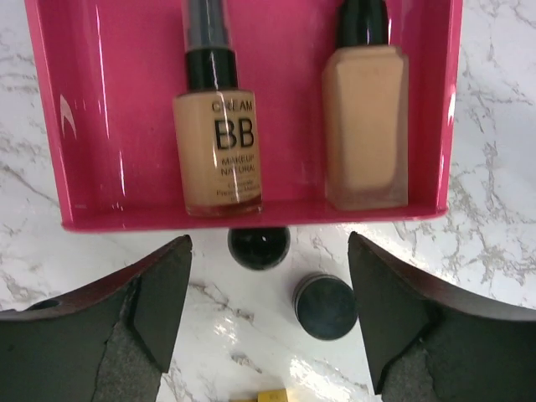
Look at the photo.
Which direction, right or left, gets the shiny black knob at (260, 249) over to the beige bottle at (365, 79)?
right
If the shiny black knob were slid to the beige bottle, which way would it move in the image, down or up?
up
